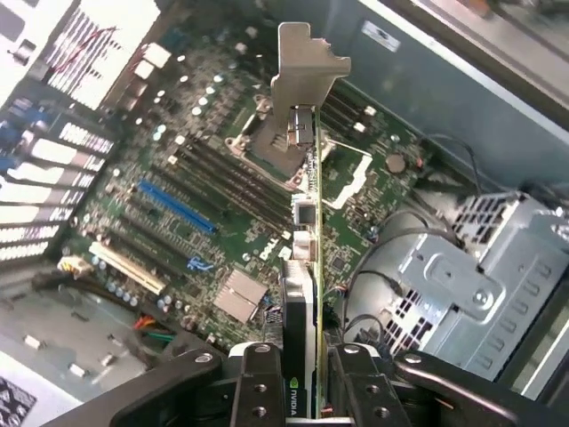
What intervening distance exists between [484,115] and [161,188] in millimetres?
308

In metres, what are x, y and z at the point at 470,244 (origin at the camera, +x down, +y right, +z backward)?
(0.025, 0.178, -0.332)

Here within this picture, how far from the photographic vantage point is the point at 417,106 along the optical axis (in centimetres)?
32.7

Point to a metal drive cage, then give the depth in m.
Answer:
[462, 286], 0.300 m

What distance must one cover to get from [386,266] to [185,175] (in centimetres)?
24.1

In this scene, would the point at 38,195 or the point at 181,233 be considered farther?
the point at 181,233

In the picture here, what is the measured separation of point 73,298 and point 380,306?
0.318 metres

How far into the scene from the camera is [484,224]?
0.331 metres

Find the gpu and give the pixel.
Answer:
[307,267]

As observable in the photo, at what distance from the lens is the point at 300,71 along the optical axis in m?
0.124

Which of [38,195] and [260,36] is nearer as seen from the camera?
[38,195]

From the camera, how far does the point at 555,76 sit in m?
0.407

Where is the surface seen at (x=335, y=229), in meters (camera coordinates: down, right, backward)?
(0.013, 0.056, -0.378)

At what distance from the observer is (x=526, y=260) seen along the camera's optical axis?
30.1 centimetres

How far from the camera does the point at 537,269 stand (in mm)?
301

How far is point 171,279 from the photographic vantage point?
37.3 cm

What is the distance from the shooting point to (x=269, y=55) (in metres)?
0.371

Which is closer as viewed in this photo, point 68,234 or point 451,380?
point 451,380

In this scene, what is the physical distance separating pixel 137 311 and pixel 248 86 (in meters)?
0.268

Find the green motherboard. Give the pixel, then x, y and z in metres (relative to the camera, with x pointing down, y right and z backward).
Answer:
[214,214], at (-0.003, -0.073, -0.373)
